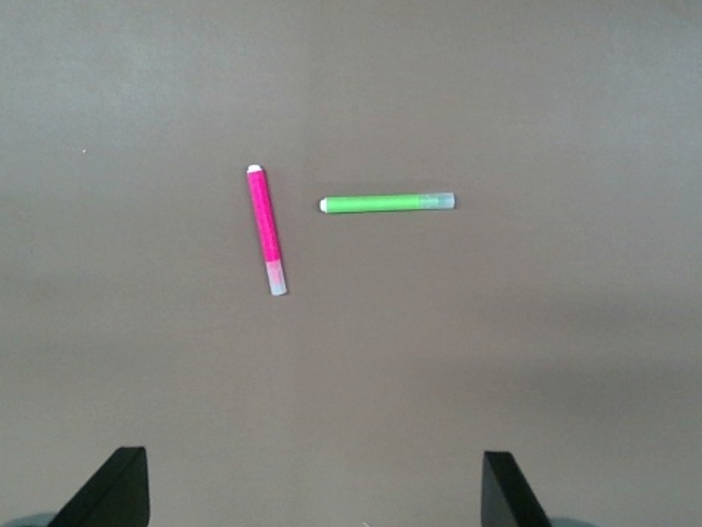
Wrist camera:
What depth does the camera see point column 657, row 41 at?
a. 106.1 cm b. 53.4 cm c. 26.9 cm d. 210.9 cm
b
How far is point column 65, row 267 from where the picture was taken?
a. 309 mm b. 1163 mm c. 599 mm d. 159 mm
c
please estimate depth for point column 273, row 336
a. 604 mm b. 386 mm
a
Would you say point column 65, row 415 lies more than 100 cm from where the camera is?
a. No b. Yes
a
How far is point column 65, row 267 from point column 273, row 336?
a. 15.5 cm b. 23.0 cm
b
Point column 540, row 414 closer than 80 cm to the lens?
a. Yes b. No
a
